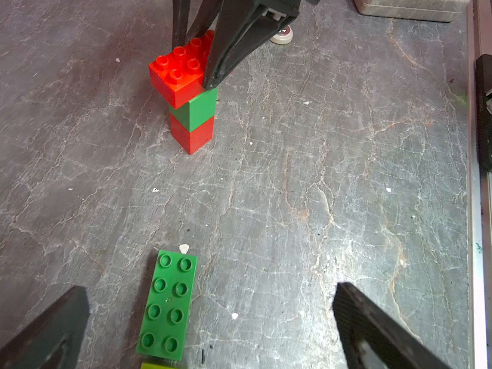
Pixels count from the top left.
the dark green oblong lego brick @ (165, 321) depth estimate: 0.18 m.
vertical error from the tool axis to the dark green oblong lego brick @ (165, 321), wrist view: Down 0.09 m.
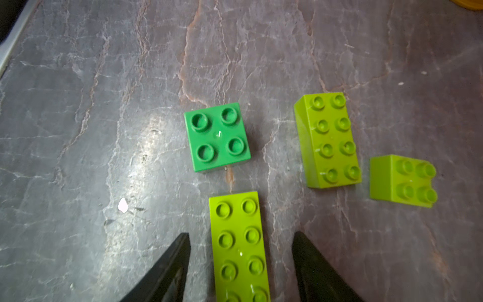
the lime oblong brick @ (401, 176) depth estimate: 0.12 m.
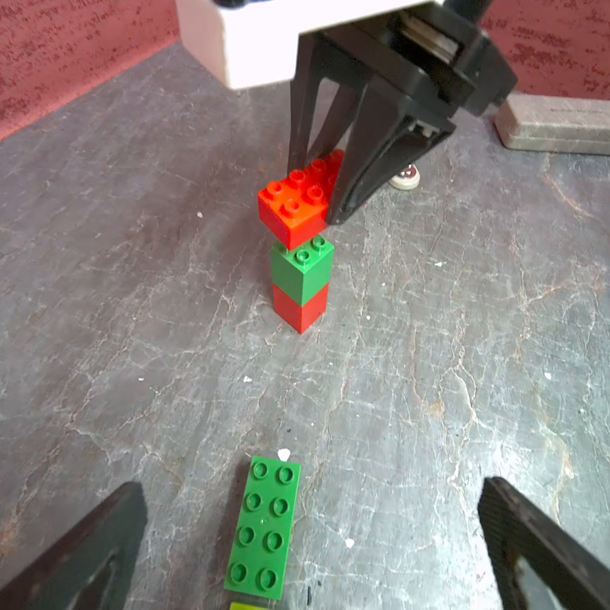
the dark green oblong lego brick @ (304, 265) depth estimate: 0.23 m.
